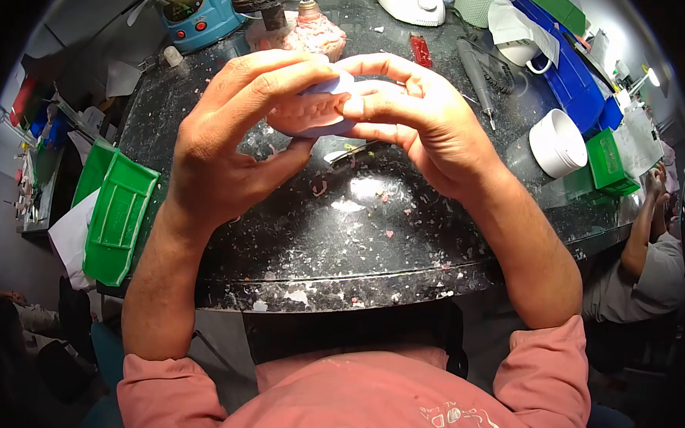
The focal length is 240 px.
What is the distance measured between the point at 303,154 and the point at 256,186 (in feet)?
0.13

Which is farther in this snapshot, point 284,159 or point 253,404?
point 253,404

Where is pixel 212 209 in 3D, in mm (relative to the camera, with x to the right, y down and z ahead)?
(-89, -4, 145)

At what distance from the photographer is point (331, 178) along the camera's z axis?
24.8cm

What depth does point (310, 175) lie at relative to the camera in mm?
248

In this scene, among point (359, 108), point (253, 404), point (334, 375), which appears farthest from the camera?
point (334, 375)

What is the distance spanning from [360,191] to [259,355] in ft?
1.35

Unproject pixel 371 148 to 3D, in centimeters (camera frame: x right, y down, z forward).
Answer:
(3.2, -7.4, 25.5)

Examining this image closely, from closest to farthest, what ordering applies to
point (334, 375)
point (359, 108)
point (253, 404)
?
point (359, 108) → point (253, 404) → point (334, 375)

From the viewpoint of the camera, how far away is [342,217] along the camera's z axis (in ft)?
0.78

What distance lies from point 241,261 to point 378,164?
0.586 feet

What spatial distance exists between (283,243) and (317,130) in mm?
124

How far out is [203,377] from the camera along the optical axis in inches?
7.74

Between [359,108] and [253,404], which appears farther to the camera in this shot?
[253,404]

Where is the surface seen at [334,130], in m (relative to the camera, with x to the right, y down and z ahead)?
(-0.005, -0.061, 0.166)

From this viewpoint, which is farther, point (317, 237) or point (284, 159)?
point (317, 237)

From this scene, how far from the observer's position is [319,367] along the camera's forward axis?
0.966ft

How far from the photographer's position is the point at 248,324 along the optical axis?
45.3 centimetres

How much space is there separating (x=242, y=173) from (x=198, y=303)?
181 millimetres

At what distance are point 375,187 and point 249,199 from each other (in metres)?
0.14

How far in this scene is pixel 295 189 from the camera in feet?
0.80

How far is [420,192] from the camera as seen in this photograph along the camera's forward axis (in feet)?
0.80

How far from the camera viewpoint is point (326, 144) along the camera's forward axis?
257mm
